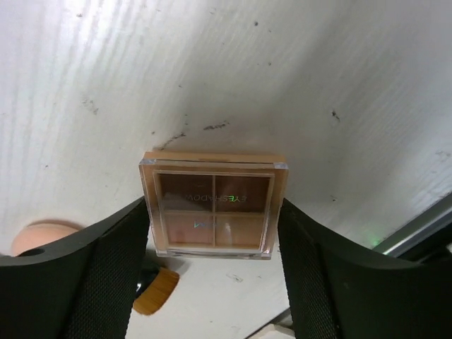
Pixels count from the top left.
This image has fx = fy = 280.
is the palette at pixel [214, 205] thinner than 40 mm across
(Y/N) N
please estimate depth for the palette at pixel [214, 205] ~136 mm
